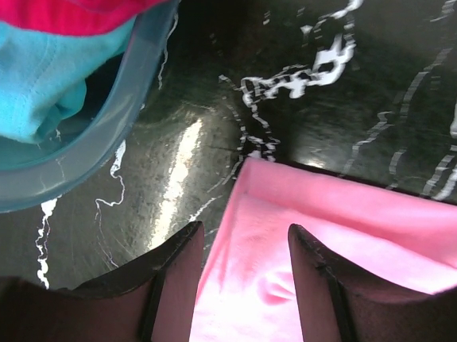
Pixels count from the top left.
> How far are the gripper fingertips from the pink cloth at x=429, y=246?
~12 cm.
